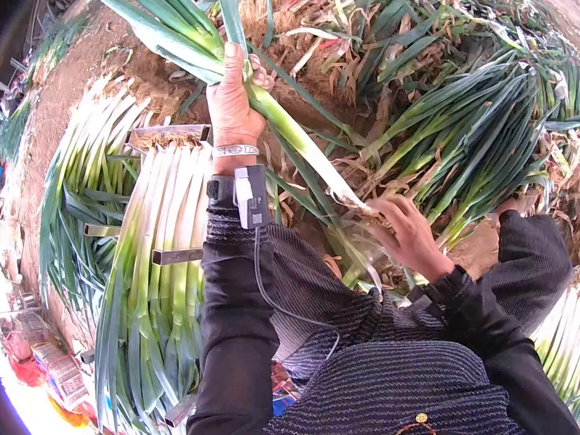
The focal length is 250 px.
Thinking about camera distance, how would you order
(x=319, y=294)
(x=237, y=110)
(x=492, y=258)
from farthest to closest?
(x=492, y=258)
(x=319, y=294)
(x=237, y=110)

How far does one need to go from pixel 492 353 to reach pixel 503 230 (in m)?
0.441

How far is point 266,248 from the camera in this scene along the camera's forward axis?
0.317m

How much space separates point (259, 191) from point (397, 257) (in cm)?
23.7

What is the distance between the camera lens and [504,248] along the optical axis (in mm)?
448

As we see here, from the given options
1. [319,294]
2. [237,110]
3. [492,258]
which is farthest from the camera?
[492,258]

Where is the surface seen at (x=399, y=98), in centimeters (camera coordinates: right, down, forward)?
(34.9, -40.4, 69.0)

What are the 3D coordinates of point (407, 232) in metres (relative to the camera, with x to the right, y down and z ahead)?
(0.172, 0.022, 0.335)

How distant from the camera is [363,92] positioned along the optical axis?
76.2cm

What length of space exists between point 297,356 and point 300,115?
0.756m

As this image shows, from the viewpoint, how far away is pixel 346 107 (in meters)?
0.787

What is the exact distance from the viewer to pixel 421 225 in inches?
13.43

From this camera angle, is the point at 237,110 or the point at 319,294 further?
the point at 319,294

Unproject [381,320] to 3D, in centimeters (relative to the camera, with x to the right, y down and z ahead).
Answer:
(15.6, 18.5, 38.8)

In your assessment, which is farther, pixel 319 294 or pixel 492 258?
pixel 492 258

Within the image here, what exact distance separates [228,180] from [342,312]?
10.82 inches

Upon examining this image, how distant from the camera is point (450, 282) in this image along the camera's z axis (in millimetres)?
303

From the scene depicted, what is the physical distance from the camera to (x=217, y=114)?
0.914 feet

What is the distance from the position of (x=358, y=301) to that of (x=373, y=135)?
0.571 m

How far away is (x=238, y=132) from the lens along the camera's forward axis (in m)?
0.284

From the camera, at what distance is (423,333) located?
0.345m

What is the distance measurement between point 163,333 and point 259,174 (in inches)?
19.08

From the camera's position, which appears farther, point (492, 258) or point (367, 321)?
point (492, 258)
